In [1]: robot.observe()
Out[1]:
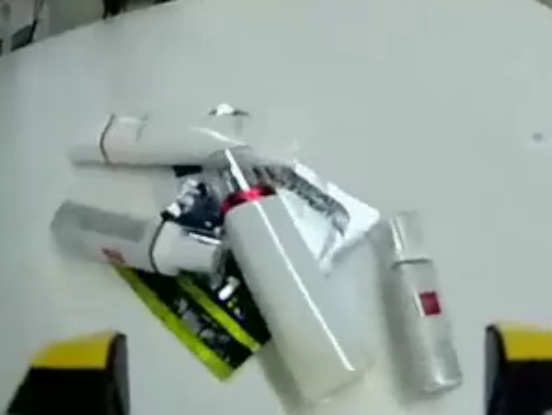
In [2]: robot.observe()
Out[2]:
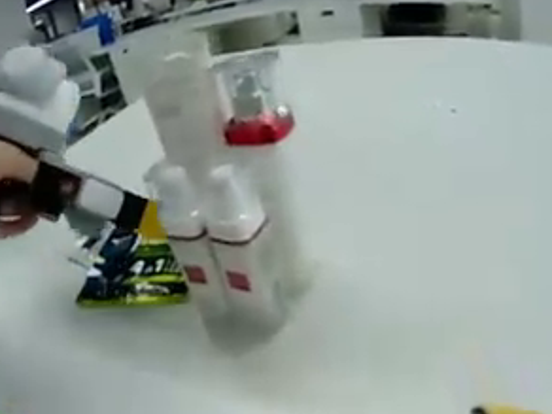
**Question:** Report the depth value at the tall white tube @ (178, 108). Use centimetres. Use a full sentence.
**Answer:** Relative to the camera, the tall white tube @ (178, 108) sits at a depth of 23.9 cm.

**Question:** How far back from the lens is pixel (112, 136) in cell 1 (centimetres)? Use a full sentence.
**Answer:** From the lens, pixel (112, 136) in cell 1 is about 28.6 cm away.

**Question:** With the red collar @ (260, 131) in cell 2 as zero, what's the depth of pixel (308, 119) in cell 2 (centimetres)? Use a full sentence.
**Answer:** Pixel (308, 119) in cell 2 sits deeper in the scene than the red collar @ (260, 131) in cell 2, by 33.7 cm.

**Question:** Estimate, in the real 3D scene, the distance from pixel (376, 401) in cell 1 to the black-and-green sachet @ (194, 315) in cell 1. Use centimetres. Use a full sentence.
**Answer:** Measured in 3D, the distance from pixel (376, 401) in cell 1 to the black-and-green sachet @ (194, 315) in cell 1 is 11.8 cm.

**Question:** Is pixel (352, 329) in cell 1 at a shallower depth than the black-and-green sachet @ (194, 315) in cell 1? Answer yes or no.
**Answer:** Yes

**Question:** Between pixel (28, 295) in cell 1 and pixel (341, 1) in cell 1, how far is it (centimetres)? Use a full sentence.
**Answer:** As the crow flies, pixel (341, 1) in cell 1 to pixel (28, 295) in cell 1 is 56.5 cm.

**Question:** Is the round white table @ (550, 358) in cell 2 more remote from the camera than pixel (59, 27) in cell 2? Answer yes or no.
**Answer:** No

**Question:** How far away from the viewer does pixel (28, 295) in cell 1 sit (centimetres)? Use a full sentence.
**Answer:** The depth at pixel (28, 295) in cell 1 is 22.8 cm.

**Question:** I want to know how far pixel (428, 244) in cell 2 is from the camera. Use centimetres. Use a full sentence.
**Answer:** Measured from the camera, pixel (428, 244) in cell 2 is 30.0 cm away.

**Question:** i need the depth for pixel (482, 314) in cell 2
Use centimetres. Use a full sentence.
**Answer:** The photo places pixel (482, 314) in cell 2 at a depth of 23.2 cm.

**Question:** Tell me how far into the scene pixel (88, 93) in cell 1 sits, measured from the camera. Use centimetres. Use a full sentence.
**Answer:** Pixel (88, 93) in cell 1 lies at roughly 36.7 cm from the camera.

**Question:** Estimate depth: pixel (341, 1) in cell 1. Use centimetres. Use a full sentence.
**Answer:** The range from the camera to pixel (341, 1) in cell 1 is 54.0 cm.

